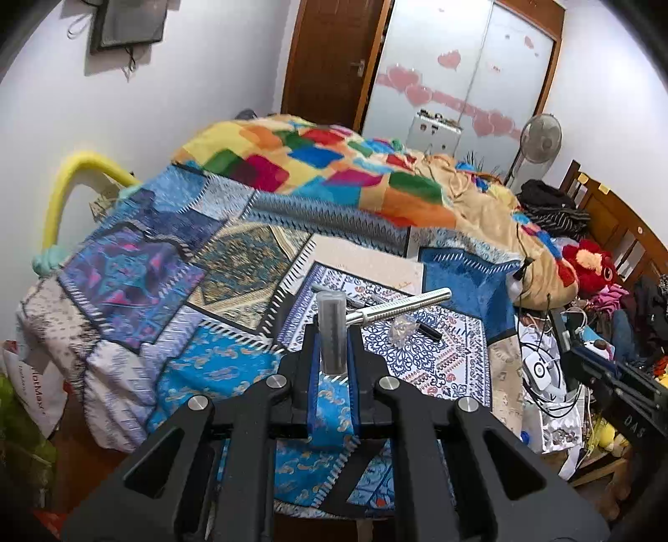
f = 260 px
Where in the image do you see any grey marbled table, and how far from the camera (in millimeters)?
No grey marbled table in view, so I can't say.
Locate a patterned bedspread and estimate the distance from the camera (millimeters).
(234, 367), 282 mm
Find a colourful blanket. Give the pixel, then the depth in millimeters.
(317, 167), 697 mm
